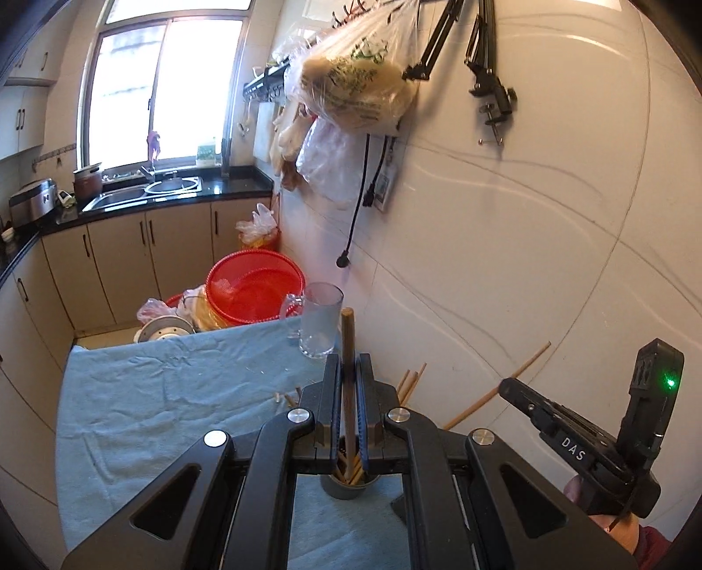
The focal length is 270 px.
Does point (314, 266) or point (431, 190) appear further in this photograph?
point (314, 266)

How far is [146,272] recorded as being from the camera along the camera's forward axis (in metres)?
1.19

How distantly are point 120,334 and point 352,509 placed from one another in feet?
5.56

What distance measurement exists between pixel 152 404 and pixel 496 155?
74.3 centimetres

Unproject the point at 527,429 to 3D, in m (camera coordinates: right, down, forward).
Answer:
(0.318, 0.243, 0.357)

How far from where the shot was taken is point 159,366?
1.466 ft

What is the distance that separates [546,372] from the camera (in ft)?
1.08

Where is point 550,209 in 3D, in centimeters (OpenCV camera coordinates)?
(28.9, -11.8, 29.2)

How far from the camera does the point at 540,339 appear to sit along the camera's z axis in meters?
0.34

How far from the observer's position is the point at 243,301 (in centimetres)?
92.3

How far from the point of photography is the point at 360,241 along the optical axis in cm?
72.3

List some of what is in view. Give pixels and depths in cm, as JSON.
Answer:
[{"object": "small dark grey round cup", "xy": [346, 487], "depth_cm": 27.7}]

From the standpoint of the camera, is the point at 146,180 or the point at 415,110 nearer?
the point at 415,110

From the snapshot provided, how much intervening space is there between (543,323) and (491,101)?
366 millimetres

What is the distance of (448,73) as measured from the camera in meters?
0.36

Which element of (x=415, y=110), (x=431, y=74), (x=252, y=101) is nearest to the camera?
(x=431, y=74)

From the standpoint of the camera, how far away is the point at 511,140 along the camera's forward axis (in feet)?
1.03

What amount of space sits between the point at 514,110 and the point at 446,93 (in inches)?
5.98
